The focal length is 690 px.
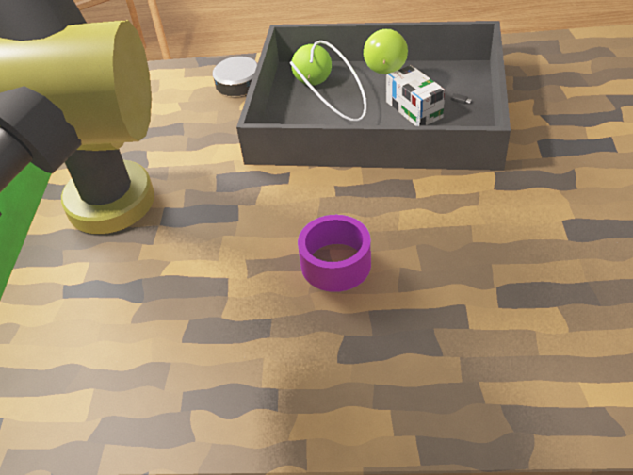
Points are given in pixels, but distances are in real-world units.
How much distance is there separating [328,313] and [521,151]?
16.46 inches

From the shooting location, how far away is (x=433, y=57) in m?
1.242

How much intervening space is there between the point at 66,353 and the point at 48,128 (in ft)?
1.321

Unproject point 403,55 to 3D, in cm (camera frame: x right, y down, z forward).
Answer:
(14.1, -29.5, 111.7)

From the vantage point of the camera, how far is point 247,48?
2856 millimetres

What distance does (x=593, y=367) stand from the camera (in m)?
0.800

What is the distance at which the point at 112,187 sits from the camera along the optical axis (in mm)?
990

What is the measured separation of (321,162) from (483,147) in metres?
0.243

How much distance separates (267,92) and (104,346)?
0.550 m

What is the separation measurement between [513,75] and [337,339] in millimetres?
619

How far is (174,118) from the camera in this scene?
1.196m

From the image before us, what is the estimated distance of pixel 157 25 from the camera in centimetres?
248.1

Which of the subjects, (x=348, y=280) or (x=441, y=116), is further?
(x=441, y=116)

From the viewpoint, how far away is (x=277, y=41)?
1.256 meters

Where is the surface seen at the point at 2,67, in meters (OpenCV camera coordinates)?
(-0.258, -0.140, 0.554)

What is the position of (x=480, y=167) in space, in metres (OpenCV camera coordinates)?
(0.245, -0.105, 1.038)

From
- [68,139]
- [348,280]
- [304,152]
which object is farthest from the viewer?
[304,152]

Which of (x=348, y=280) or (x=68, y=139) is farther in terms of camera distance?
(x=348, y=280)

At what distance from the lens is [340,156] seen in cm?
105.7

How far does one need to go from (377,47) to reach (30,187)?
66.3cm

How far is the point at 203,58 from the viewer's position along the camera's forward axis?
1321 millimetres

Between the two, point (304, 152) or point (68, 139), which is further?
point (304, 152)

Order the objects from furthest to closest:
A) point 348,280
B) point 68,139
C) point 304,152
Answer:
point 304,152
point 348,280
point 68,139
